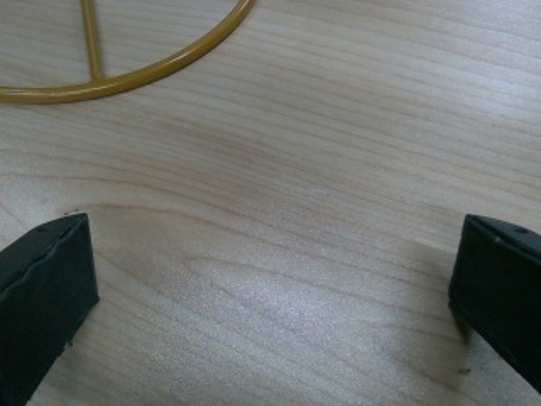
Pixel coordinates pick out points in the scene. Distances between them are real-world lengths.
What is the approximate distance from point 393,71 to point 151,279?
10.7cm

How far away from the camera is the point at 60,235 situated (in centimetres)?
6.7

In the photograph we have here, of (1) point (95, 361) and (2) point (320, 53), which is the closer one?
(1) point (95, 361)

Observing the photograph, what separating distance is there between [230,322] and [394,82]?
3.86 inches

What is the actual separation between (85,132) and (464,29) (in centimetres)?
14.4

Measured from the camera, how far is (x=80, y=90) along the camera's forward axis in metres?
0.116

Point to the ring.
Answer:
(76, 65)

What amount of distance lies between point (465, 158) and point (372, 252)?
4.6 centimetres

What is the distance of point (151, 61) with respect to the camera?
0.423 feet

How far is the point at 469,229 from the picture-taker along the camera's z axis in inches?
3.06

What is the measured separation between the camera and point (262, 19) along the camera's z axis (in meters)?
0.143

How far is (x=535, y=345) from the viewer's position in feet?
0.213

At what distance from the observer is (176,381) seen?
83mm

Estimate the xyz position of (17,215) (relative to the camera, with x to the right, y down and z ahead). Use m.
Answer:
(-0.072, 0.004, 0.098)

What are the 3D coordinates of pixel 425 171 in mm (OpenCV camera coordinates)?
(46, -9, 115)

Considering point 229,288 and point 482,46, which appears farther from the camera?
point 482,46

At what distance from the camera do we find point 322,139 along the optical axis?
4.63 inches

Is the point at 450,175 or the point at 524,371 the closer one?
the point at 524,371
